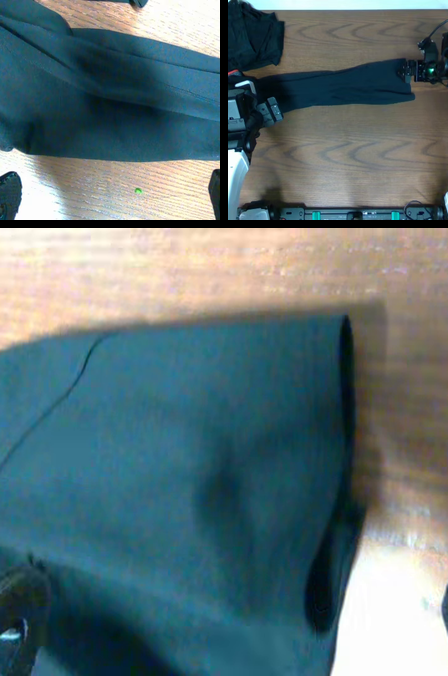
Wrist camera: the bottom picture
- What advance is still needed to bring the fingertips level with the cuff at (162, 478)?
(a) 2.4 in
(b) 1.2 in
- a
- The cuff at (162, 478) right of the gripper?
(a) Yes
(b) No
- b
